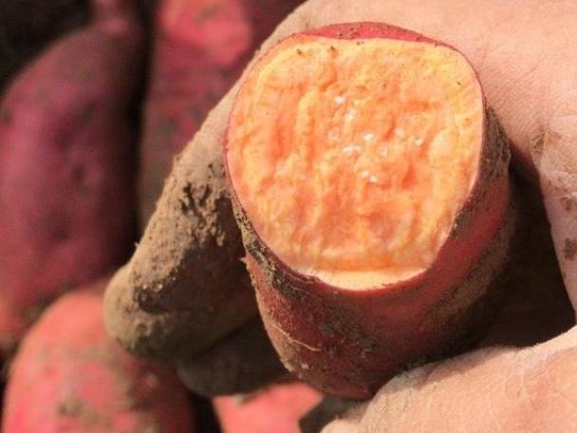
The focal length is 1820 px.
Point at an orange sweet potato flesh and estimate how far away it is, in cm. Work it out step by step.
Location: (368, 201)
Opposite edges: (355, 24), (380, 385)
Size in the image = √((380 − 355)² + (385 − 24)²) = 362 px
Physical size ≈ 6.6 cm
Depth = focal length × physical size ÷ size in the image = 1820 × 6.6 ÷ 362 = 33.2 cm
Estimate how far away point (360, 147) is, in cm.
32.6
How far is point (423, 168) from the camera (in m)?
0.326
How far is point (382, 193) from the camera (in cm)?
32.3
